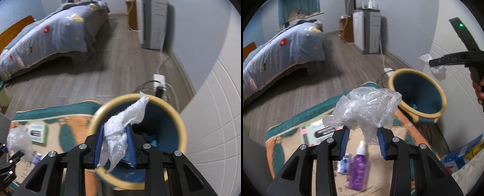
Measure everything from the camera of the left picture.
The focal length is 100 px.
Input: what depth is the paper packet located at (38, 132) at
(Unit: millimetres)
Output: 260 mm.
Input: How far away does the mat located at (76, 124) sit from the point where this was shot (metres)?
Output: 0.282 m.
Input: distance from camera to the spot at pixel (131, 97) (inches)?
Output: 11.7 in.
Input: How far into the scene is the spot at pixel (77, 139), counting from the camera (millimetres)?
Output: 258 mm.
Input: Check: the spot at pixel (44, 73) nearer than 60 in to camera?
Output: Yes.
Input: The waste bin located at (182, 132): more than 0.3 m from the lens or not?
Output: No.
